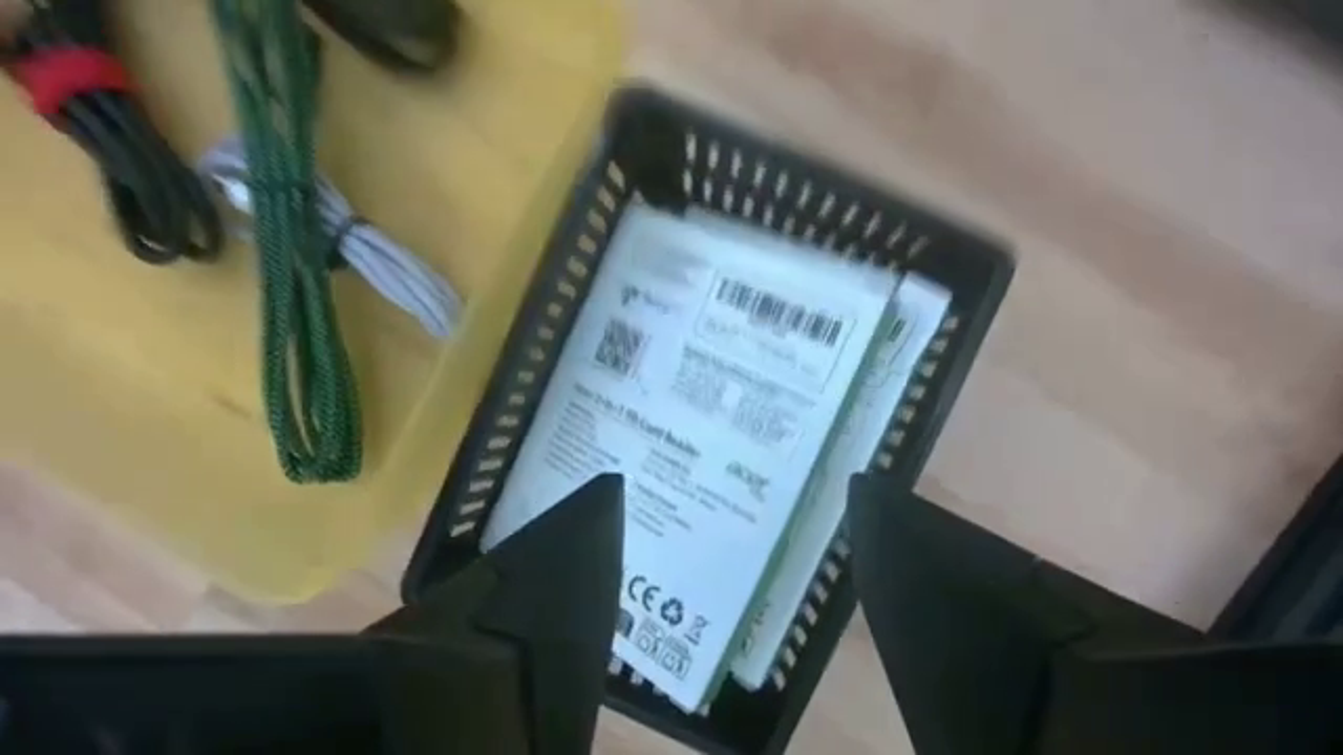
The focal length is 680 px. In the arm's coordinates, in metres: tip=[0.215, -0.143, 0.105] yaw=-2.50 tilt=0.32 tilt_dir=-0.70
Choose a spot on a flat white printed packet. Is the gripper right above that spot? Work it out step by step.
Flat white printed packet: at (704, 443)
Where the gripper would land: (736, 447)
Error right in the image: about -0.008 m
Error up in the image: about 0.001 m
Image right, in the arm's axes = (cos(yaw), sin(yaw)) = (cos(-2.50), sin(-2.50)) = (-0.801, -0.598)
Image up, in the arm's axes = (-sin(yaw), cos(yaw)) = (0.598, -0.801)
Move = error right * image right + error up * image up = -0.008 * (-0.801, -0.598) + 0.001 * (0.598, -0.801) = (0.007, 0.004) m
Goal = tip + move = (0.215, -0.143) + (0.007, 0.004) = (0.222, -0.139) m
Distance to move = sqrt(0.007^2 + 0.004^2) = 0.008 m
Lined up (within 0.02 m)? 0.008 < 0.02, so yes
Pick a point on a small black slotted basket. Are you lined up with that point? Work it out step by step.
Small black slotted basket: at (632, 126)
Where the gripper would land: (736, 447)
Error right in the image: about -0.028 m
Error up in the image: about 0.082 m
Image right, in the arm's axes = (cos(yaw), sin(yaw)) = (cos(-2.50), sin(-2.50)) = (-0.801, -0.598)
Image up, in the arm's axes = (-sin(yaw), cos(yaw)) = (0.598, -0.801)
Move = error right * image right + error up * image up = -0.028 * (-0.801, -0.598) + 0.082 * (0.598, -0.801) = (0.071, -0.049) m
Goal = tip + move = (0.215, -0.143) + (0.071, -0.049) = (0.286, -0.192) m
Distance to move = sqrt(0.071^2 + (-0.049)^2) = 0.086 m
Lined up (within 0.02 m)? 0.086 >= 0.02, so no
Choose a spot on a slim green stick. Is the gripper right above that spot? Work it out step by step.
Slim green stick: at (284, 275)
Where the gripper would land: (736, 447)
Error right in the image: about -0.141 m
Error up in the image: about 0.047 m
Image right, in the arm's axes = (cos(yaw), sin(yaw)) = (cos(-2.50), sin(-2.50)) = (-0.801, -0.598)
Image up, in the arm's axes = (-sin(yaw), cos(yaw)) = (0.598, -0.801)
Move = error right * image right + error up * image up = -0.141 * (-0.801, -0.598) + 0.047 * (0.598, -0.801) = (0.141, 0.047) m
Goal = tip + move = (0.215, -0.143) + (0.141, 0.047) = (0.356, -0.096) m
Distance to move = sqrt(0.141^2 + 0.047^2) = 0.149 m
Lined up (within 0.02 m)? 0.149 >= 0.02, so no
